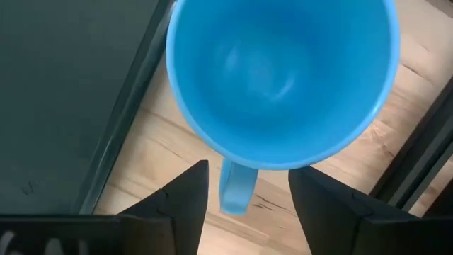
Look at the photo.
(1) Determine the left-right offset of the blue mug seen at column 283, row 78 from the fingertips.
[A] left 0.9 in
[B] right 0.9 in
Solution: B
(2) how far ahead of the gripper tips is the blue mug seen at column 283, row 78 along its axis
[A] 1.3 in
[B] 1.9 in
Solution: B
(3) In the wrist cam view, is the blue mug seen at column 283, row 78 up or down from where the gripper points, and by how much?
[A] up 1.4 in
[B] down 1.4 in
Solution: A
